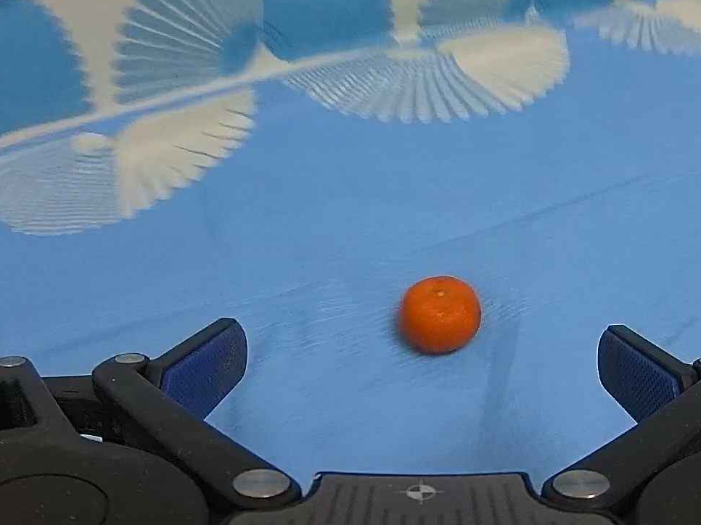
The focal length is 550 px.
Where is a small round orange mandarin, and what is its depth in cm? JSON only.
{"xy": [440, 313], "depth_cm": 23.1}
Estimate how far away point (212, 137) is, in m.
0.40
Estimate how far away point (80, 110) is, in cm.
42.2
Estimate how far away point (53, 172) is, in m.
0.38
